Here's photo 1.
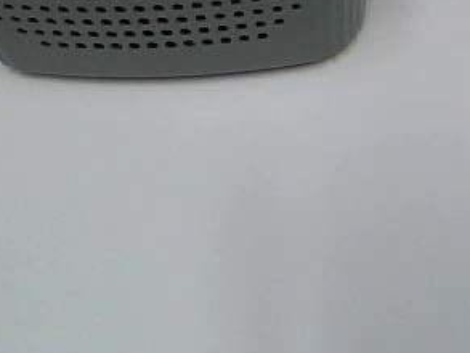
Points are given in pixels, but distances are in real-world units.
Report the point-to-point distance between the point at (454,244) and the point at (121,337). Roughly 164 millimetres.
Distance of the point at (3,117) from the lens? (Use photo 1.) Roughly 472 millimetres.
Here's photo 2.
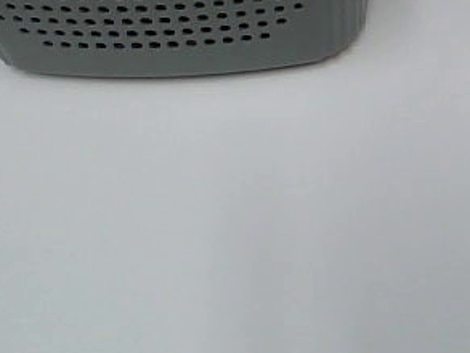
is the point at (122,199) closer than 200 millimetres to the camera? Nope.
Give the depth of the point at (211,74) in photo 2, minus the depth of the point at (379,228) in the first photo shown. 67 millimetres.
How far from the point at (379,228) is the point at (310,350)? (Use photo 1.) Roughly 69 millimetres.
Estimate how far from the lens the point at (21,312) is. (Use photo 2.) Roughly 405 millimetres.
